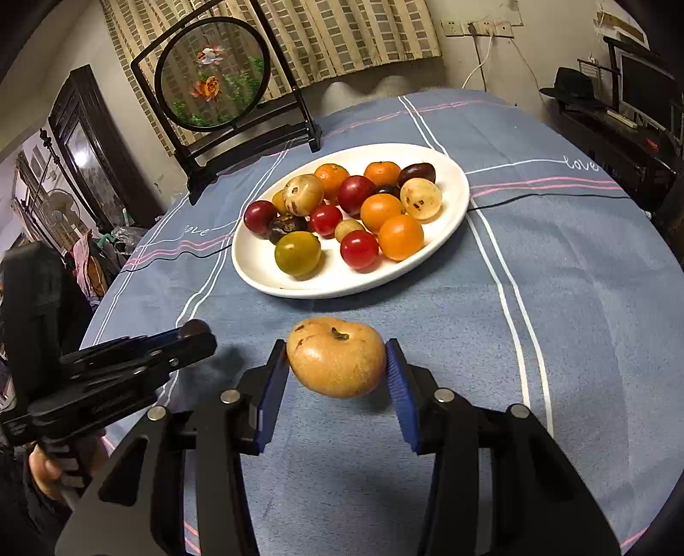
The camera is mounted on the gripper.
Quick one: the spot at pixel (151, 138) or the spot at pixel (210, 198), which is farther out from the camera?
the spot at pixel (151, 138)
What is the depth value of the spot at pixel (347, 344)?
4.2 inches
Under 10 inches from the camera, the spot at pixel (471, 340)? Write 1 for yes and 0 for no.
1
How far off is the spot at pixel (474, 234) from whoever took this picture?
8.1 inches
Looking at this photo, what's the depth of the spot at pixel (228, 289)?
11.0 inches
